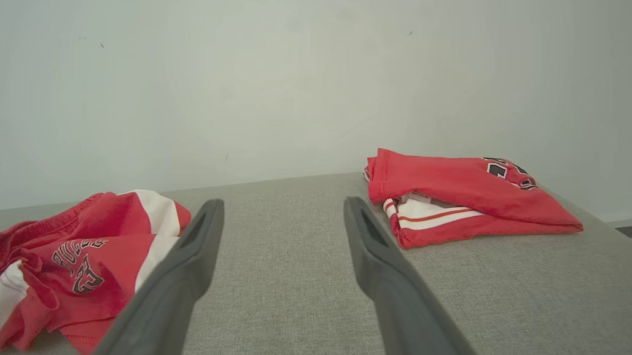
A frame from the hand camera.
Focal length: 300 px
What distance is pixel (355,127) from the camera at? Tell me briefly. It's about 62.5 cm away.
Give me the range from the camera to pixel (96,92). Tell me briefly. Its depth is about 56.1 cm.
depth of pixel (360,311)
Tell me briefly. That's 23.5 cm.
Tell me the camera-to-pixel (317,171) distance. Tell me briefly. It's 65.3 cm away.
